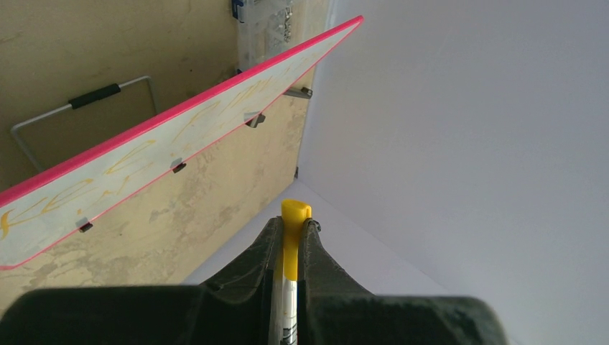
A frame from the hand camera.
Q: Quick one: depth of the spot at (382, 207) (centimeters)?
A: Roughly 91.5 centimeters.
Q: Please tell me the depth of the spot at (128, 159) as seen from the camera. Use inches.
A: Its depth is about 9.2 inches.
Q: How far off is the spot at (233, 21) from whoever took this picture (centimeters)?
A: Somewhere near 44.3 centimeters.
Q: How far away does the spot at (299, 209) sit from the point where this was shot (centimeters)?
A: Roughly 13.9 centimeters.
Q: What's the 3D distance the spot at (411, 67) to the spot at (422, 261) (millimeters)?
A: roughly 599 millimeters
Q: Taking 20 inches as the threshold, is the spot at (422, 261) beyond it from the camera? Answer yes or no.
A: Yes.
